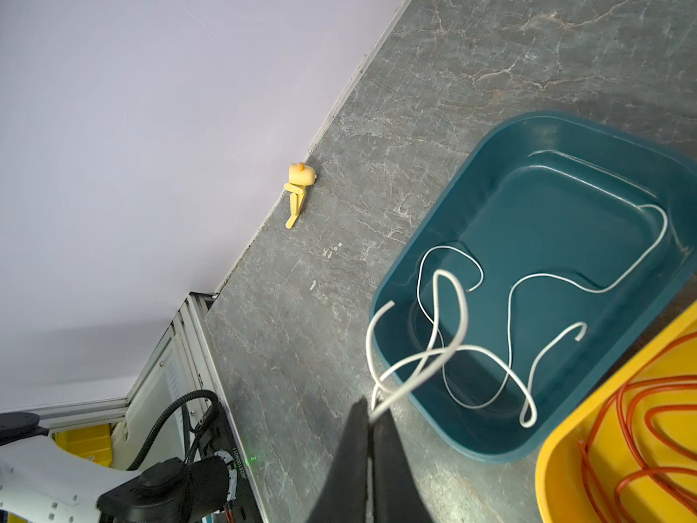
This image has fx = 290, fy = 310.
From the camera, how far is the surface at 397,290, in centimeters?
About 29.8 centimeters

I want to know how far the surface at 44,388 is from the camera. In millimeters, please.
About 572 millimeters

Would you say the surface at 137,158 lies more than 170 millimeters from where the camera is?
Yes

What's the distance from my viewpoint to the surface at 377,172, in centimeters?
About 40.0 centimeters

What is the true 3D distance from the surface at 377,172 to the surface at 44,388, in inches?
About 27.2 inches

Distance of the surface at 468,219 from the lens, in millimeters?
About 298 millimeters

